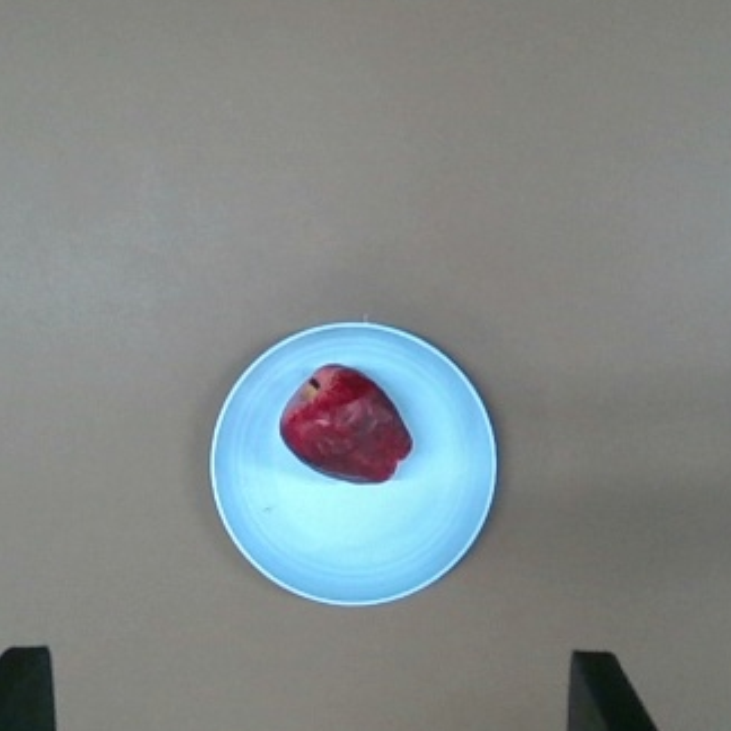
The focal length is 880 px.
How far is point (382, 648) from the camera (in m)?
0.648
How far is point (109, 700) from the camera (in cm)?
65.2
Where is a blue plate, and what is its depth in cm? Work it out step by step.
Position in the image: (337, 542)
Edge pixels: (210, 463), (495, 463)
Size in pixels = 495 − 210 = 285 px
Actual size ≈ 20.1 cm
Distance from the camera = focal length × actual size / size in pixels = 880 × 20.1 / 285 = 62.1 cm
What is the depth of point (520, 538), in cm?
64.2
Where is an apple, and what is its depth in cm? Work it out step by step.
Position in the image: (341, 425)
Edge pixels: (301, 386), (391, 475)
Size in pixels = √((391 − 301)² + (475 − 386)²) = 127 px
Actual size ≈ 8.5 cm
Distance from the camera = focal length × actual size / size in pixels = 880 × 8.5 / 127 = 58.9 cm
